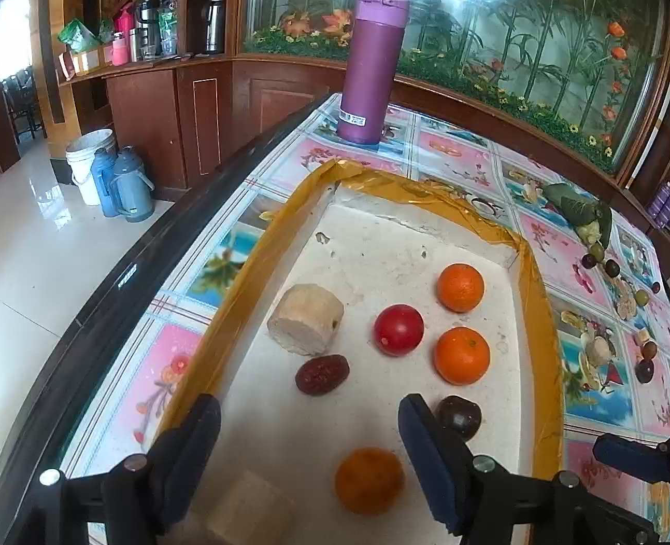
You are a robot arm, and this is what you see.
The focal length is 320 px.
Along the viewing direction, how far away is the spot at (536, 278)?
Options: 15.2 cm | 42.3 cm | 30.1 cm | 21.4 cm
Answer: 21.4 cm
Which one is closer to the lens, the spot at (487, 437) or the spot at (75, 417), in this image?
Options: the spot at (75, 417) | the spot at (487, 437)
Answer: the spot at (75, 417)
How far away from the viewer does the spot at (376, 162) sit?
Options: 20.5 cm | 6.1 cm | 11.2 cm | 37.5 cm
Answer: 37.5 cm
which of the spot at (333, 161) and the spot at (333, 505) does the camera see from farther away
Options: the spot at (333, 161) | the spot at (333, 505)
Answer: the spot at (333, 161)
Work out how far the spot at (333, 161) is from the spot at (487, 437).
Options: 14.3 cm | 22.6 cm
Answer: 22.6 cm
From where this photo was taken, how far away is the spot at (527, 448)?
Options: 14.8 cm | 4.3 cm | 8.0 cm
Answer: 14.8 cm
